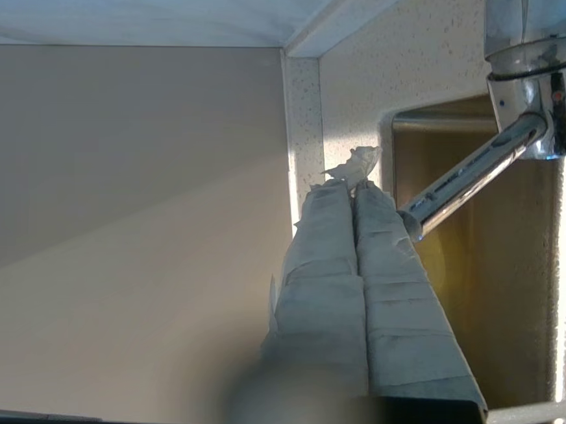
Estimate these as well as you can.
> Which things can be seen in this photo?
Gripper fingers, sink, faucet, speckled countertop, wall
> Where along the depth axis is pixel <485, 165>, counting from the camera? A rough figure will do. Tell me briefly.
The distance between the lens and pixel <485, 165> is 14cm.
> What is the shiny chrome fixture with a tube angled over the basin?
A faucet
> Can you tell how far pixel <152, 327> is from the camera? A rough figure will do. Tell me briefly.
The camera sees pixel <152, 327> at a depth of 56cm.
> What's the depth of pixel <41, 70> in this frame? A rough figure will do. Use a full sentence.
From the look of it, pixel <41, 70> is 50cm from the camera.
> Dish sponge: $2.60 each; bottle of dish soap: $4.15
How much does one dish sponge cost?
$2.60
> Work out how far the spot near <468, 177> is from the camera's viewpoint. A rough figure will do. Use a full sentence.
From the look of it, the spot near <468, 177> is 13cm from the camera.
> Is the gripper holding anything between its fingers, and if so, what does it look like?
Its wrapped fingers are closed together, with no clear object held between them.
